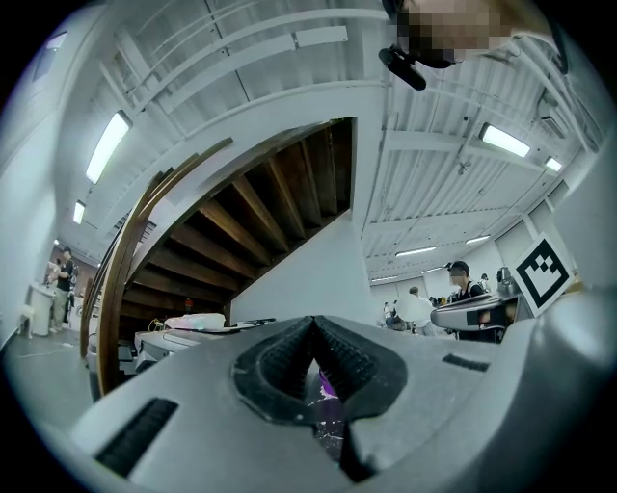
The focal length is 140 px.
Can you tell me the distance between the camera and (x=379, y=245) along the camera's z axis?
11.443 ft

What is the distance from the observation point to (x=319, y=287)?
169.7 centimetres

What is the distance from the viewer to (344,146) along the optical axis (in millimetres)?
1230

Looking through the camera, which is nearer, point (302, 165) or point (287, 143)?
point (287, 143)

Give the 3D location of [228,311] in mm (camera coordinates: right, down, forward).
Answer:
(-1128, 923, 1750)

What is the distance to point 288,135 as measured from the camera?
0.860m

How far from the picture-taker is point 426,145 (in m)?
1.050

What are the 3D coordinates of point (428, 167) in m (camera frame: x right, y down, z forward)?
(1.562, -1.028, 1.468)

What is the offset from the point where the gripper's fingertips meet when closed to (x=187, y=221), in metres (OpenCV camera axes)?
(-0.897, -0.220, 0.760)

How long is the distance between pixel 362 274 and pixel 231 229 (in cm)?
151.4

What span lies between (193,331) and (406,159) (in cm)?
237.6

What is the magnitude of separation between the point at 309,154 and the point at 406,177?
4.572ft

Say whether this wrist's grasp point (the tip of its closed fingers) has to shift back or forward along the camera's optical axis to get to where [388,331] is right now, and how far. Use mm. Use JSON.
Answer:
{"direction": "back", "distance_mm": 37}

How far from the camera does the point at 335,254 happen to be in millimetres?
1839

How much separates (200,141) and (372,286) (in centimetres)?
650.7

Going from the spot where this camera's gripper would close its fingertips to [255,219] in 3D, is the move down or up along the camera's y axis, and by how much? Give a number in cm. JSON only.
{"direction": "up", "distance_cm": 27.2}

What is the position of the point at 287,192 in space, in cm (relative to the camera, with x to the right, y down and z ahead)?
(-19.7, -47.0, 124.3)

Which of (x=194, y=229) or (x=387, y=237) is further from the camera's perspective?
(x=387, y=237)

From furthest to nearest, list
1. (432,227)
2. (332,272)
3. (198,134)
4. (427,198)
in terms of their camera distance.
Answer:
1. (432,227)
2. (427,198)
3. (332,272)
4. (198,134)

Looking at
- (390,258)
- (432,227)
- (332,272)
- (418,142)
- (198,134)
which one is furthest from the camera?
(390,258)

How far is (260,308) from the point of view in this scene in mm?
1688

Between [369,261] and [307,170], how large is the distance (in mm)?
3727

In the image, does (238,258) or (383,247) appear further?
(383,247)

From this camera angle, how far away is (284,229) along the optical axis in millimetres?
1664

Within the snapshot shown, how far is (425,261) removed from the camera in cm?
454.9

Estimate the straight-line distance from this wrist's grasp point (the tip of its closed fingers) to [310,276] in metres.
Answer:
1.681

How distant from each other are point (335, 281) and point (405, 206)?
5.903 feet
